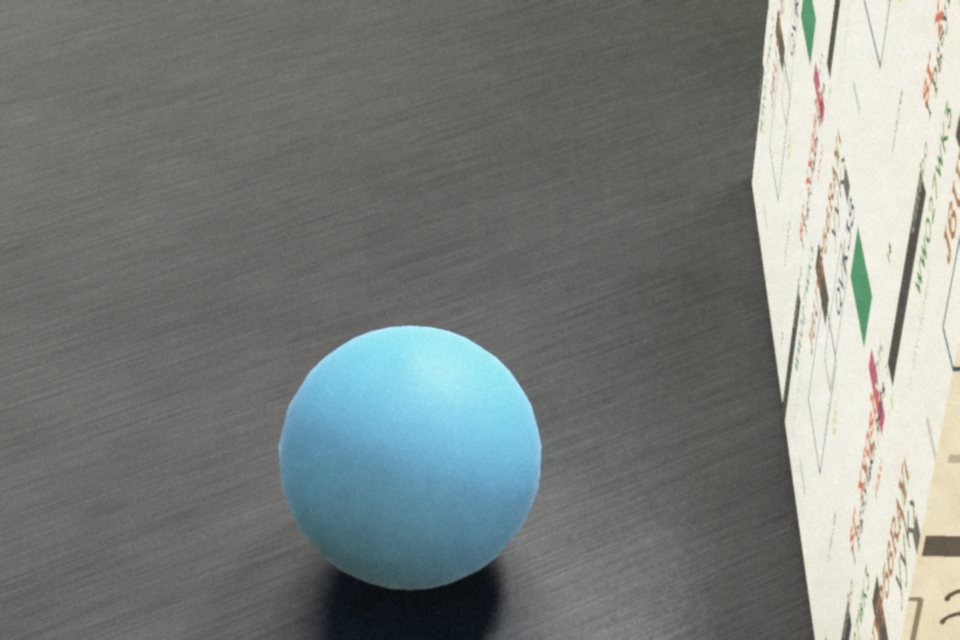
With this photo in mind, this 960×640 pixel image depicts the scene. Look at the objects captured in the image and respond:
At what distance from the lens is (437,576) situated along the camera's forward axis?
0.513 metres

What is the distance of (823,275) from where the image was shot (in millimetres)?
524

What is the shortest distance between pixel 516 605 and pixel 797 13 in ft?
0.605

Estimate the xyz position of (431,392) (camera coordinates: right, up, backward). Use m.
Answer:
(-0.012, -0.017, -0.501)

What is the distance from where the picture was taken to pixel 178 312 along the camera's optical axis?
62.9 centimetres

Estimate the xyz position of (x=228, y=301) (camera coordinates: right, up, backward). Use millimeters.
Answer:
(-77, 6, -633)

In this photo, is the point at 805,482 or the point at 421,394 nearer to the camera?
the point at 421,394

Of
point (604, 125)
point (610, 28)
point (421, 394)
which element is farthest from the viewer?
point (610, 28)

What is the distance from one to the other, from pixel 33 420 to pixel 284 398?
71mm

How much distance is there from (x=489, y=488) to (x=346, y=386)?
0.043m

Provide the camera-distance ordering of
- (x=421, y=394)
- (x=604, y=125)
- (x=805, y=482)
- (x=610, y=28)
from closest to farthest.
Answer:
(x=421, y=394) → (x=805, y=482) → (x=604, y=125) → (x=610, y=28)

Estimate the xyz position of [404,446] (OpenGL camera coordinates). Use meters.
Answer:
(-0.018, -0.030, -0.496)

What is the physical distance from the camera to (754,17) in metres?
0.770

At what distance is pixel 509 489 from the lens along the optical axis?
1.667 ft

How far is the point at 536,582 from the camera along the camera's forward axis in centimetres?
54.1

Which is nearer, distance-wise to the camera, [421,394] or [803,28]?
[421,394]

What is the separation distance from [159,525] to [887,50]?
0.236 metres

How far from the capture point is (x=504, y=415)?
50.9cm

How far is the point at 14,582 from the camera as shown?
0.540m

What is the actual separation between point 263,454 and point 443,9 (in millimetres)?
251

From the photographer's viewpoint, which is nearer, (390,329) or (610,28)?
(390,329)

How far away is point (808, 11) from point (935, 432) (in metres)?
0.206

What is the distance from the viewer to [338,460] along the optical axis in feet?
1.640
